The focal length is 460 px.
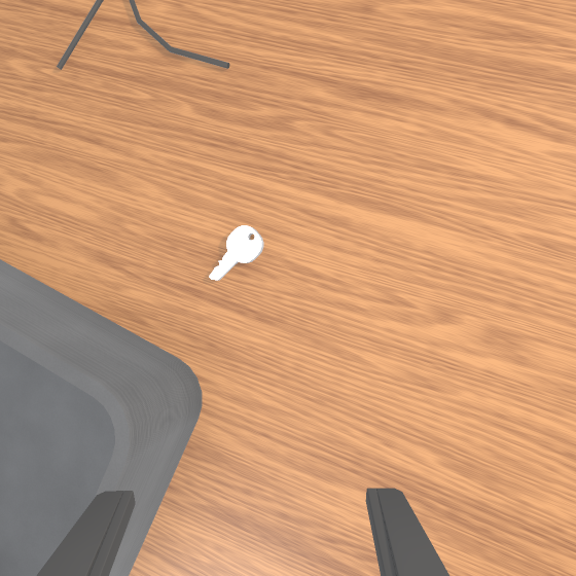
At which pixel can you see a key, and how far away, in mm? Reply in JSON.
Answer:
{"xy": [239, 250], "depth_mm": 269}

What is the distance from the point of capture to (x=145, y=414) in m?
0.221

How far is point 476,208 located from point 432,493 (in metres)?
0.152

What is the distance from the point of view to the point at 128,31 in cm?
29.2

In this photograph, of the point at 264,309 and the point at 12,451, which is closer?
the point at 264,309

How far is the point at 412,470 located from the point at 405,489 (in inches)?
0.43

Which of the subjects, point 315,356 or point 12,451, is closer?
point 315,356

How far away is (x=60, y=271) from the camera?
0.304 metres

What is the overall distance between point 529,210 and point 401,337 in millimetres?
91

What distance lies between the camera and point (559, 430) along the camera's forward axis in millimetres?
232

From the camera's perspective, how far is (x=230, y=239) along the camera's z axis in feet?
0.888

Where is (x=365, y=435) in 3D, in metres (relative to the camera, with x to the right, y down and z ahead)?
(0.043, 0.081, 0.255)

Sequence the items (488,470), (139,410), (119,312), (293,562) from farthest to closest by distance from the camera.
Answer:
(119,312) → (293,562) → (488,470) → (139,410)

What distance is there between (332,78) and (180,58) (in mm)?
96

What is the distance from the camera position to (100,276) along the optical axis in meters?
0.297

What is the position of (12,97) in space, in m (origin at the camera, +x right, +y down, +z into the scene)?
(-0.186, -0.129, 0.313)

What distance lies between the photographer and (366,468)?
25.5 cm

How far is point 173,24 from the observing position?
0.284 meters
